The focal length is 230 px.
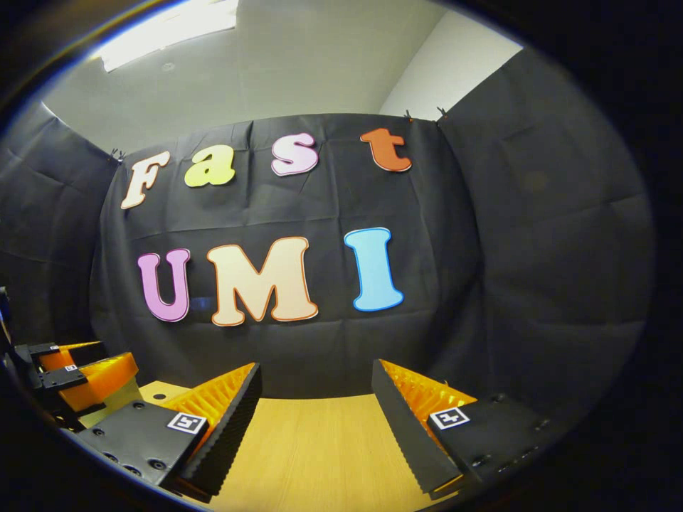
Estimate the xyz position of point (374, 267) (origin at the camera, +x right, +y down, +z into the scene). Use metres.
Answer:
(0.104, 0.036, 0.722)

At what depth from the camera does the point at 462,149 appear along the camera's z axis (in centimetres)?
82.6

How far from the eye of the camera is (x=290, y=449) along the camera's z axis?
361mm

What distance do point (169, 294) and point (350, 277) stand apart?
2.135ft

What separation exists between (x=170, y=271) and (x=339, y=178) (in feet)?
2.380

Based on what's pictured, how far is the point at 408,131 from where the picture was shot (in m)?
0.905

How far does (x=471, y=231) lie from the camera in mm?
790

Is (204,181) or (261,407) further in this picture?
(204,181)

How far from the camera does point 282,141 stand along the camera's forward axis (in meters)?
0.854

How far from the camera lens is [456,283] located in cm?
73.3

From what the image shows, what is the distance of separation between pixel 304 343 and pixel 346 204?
532mm

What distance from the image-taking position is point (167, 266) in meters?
0.685

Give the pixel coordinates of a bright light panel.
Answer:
(167, 32)

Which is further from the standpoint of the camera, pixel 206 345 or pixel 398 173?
pixel 398 173

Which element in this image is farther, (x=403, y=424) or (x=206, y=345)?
(x=206, y=345)

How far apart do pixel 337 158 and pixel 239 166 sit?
38.3cm

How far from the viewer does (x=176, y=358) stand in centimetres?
62.5

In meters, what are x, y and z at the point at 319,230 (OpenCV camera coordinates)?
(-0.068, -0.094, 0.749)

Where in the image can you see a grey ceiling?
(302, 71)
